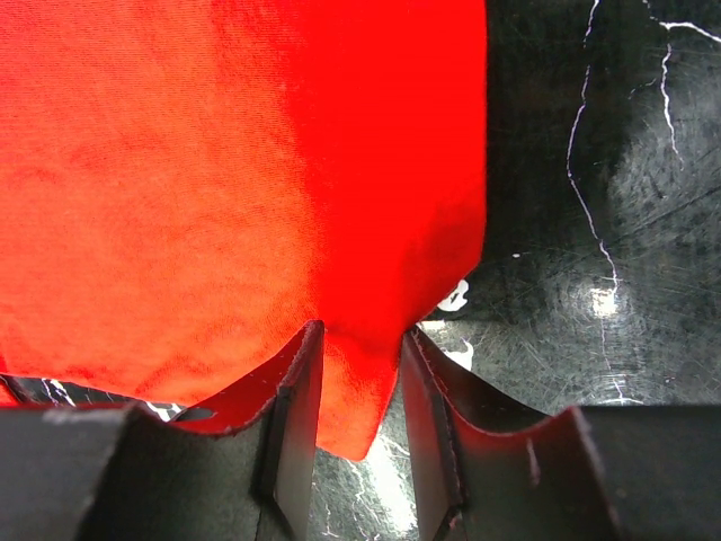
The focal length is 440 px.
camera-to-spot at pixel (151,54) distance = 14.6 cm
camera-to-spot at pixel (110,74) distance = 15.6 cm
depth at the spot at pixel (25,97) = 17.4 cm
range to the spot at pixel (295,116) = 13.8 cm
